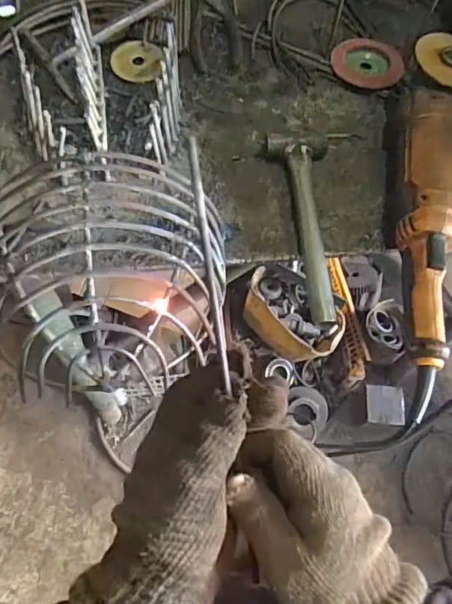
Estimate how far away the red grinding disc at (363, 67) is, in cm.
63.6
